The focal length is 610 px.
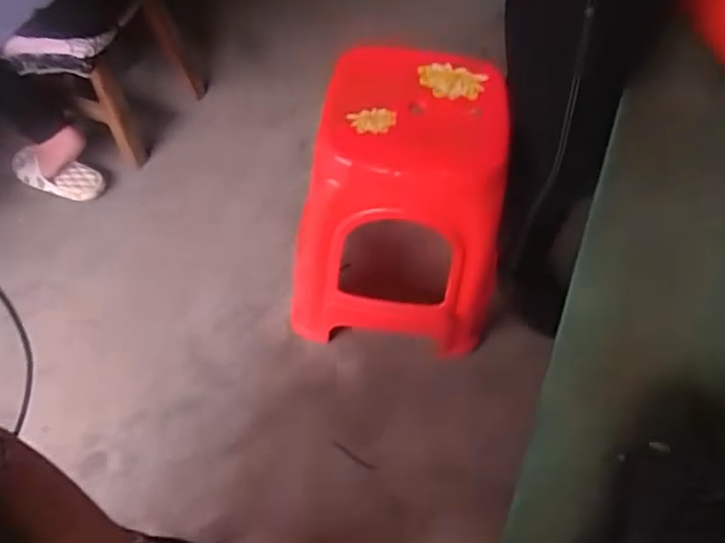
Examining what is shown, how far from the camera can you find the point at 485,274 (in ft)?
3.76

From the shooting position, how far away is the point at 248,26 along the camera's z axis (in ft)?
5.68

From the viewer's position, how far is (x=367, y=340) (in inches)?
48.22

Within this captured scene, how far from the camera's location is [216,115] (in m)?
1.61

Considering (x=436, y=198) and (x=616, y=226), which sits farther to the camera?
(x=436, y=198)

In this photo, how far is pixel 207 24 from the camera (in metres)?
1.68

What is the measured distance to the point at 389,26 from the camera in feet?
5.42

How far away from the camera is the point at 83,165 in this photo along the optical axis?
4.676 ft

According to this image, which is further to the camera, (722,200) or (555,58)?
(555,58)

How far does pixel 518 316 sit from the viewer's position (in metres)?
1.21

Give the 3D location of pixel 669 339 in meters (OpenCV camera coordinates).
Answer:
(0.313, 0.069, 0.621)

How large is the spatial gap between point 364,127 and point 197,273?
0.61m

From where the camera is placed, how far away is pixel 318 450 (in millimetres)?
1113

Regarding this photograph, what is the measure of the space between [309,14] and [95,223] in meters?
0.86

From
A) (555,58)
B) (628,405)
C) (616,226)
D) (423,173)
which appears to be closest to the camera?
(628,405)

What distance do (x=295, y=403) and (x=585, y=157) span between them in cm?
66.3

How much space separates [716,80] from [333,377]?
78.9cm

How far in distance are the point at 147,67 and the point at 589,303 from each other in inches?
55.36

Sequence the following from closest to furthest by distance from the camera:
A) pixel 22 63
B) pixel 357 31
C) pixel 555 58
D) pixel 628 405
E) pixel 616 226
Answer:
pixel 628 405
pixel 616 226
pixel 555 58
pixel 22 63
pixel 357 31

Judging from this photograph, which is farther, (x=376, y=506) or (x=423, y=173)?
(x=376, y=506)

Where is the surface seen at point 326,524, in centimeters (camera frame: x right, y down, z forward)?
(-6.3, 44.2, 106.3)

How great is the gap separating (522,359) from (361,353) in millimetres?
311

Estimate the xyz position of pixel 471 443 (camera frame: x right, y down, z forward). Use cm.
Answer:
(19.7, 31.1, 110.4)
